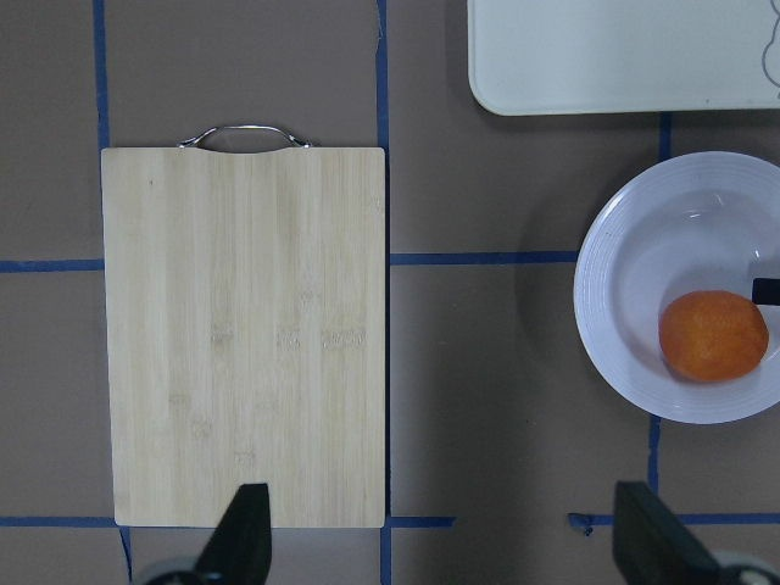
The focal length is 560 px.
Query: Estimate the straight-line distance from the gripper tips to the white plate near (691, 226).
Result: 415 millimeters away.
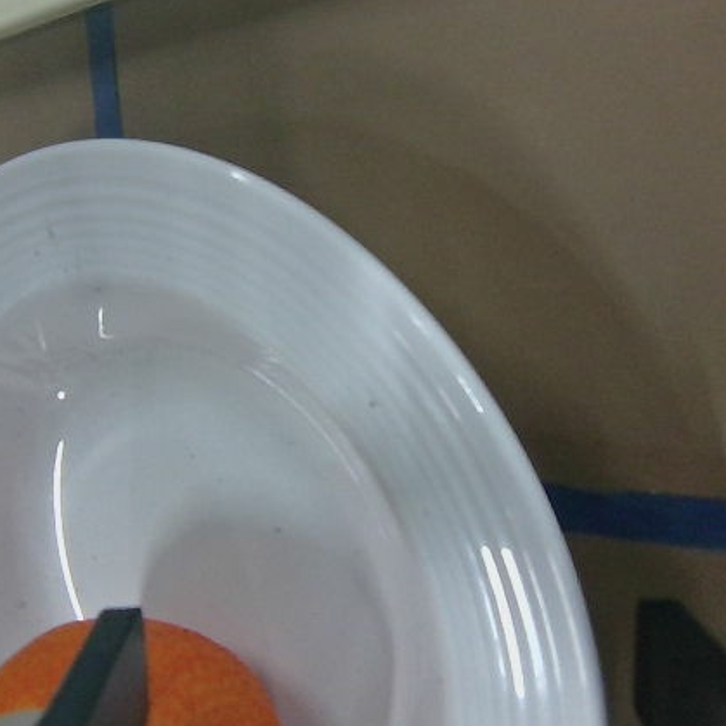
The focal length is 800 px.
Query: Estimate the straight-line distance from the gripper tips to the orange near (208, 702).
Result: 45 millimeters away.
